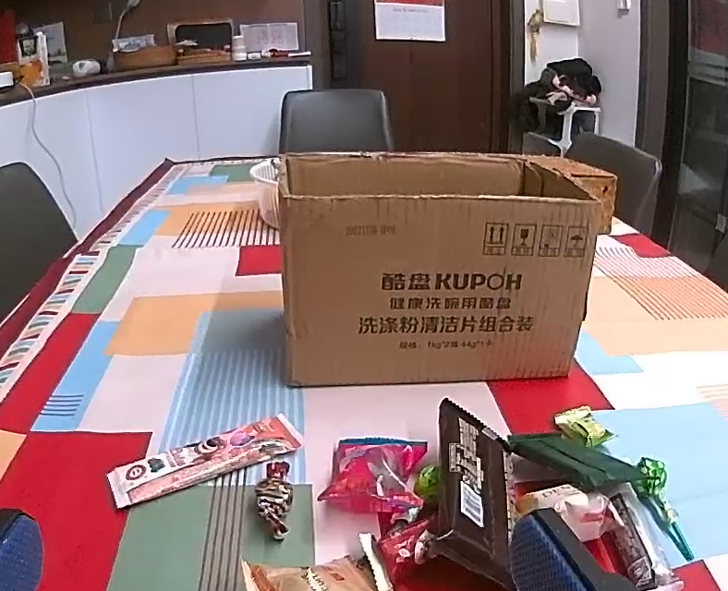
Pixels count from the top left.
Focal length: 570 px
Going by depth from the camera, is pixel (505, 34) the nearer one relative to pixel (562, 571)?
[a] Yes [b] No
b

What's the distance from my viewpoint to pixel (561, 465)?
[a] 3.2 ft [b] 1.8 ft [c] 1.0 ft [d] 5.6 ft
c

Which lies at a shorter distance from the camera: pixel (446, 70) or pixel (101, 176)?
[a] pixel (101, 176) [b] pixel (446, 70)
a

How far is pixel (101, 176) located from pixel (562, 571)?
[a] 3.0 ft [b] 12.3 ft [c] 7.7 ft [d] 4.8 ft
c

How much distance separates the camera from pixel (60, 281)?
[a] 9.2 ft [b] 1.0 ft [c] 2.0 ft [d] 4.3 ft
c

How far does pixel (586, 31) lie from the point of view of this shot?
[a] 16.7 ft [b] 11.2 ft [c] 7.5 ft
c

